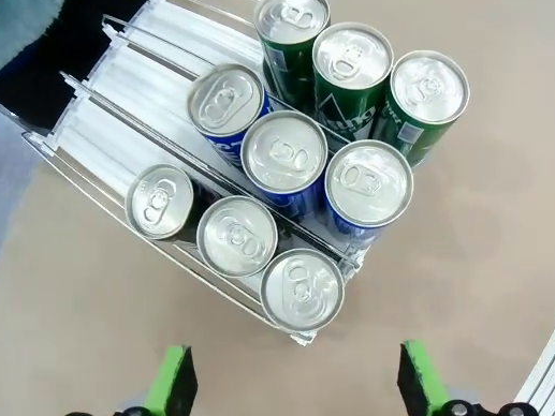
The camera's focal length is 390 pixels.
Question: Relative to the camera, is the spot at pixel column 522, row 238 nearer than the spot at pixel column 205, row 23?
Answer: Yes.

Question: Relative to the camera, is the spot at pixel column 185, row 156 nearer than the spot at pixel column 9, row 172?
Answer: Yes.

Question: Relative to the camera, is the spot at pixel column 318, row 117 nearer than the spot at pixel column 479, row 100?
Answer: Yes.

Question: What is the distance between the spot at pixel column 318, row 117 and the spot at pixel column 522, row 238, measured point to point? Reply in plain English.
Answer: The spot at pixel column 318, row 117 and the spot at pixel column 522, row 238 are 23.8 cm apart.

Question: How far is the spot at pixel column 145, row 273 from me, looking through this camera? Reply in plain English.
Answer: The distance from the camera to the spot at pixel column 145, row 273 is 37.6 cm.

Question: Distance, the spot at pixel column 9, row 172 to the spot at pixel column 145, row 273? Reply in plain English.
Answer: The estimated distance from the spot at pixel column 145, row 273 to the spot at pixel column 9, row 172 is 154.8 cm.

